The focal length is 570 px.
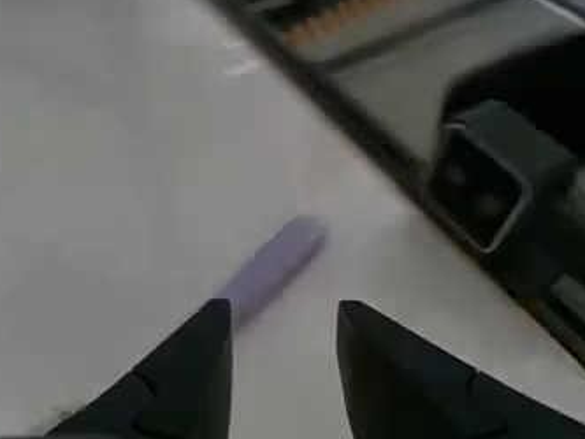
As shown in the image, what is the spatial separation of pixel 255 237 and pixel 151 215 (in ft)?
0.16

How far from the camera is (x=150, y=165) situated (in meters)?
0.28

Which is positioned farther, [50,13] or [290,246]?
[50,13]

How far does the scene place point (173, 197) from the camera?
0.27m

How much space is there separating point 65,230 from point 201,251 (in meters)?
0.06

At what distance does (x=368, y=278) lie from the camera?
0.25 metres

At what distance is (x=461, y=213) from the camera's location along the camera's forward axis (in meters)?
0.26

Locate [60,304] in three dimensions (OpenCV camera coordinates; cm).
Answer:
(-9.6, 3.5, 22.7)

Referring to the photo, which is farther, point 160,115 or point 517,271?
point 160,115

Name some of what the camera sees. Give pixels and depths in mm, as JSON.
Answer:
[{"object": "purple handle", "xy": [271, 264], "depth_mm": 241}]

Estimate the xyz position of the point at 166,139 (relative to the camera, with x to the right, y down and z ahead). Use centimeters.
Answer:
(-6.6, -4.2, 29.2)

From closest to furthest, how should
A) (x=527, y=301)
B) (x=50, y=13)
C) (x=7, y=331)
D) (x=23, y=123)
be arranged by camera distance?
(x=7, y=331) < (x=527, y=301) < (x=23, y=123) < (x=50, y=13)

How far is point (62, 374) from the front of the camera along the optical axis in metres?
0.21

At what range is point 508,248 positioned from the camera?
0.799 ft

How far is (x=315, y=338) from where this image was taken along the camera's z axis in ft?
0.75

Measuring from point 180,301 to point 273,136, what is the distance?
0.11 meters

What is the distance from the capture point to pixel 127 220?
25.8cm

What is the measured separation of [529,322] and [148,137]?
19.8 centimetres
